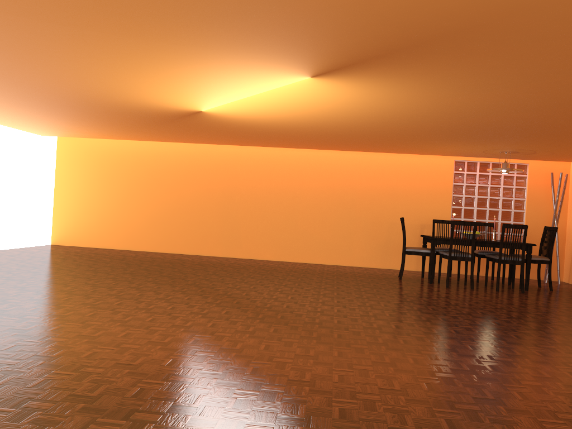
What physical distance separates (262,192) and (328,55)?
494 centimetres

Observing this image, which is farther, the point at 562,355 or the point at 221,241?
the point at 221,241

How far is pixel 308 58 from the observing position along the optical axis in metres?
2.98

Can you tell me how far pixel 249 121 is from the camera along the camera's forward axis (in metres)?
5.26

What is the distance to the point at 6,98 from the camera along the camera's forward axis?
480 centimetres

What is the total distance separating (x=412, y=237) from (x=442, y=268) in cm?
64

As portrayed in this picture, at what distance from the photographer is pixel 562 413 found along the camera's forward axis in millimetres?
2115

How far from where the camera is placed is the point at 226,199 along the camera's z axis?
7811 millimetres

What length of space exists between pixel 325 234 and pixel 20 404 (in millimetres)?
6028

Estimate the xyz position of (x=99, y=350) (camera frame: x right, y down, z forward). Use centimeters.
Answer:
(-98, 71, 260)

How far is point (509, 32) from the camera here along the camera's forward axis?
7.83 feet

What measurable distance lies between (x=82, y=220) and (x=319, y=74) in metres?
6.01

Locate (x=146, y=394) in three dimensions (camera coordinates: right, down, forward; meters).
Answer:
(-0.58, 0.74, 2.05)

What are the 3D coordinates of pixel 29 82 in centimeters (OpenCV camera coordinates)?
(-211, -109, 407)

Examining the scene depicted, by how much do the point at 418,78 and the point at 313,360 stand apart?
6.30 ft

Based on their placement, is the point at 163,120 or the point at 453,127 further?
the point at 163,120

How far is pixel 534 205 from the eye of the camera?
7354 mm

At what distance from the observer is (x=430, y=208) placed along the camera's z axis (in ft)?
24.6

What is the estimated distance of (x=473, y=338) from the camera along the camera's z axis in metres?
3.39

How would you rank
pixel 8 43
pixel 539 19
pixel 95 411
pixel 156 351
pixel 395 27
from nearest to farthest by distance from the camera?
pixel 95 411 < pixel 539 19 < pixel 395 27 < pixel 156 351 < pixel 8 43

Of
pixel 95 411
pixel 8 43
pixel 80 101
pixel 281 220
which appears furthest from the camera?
pixel 281 220

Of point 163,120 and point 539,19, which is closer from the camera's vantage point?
point 539,19

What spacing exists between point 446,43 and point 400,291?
3250 mm
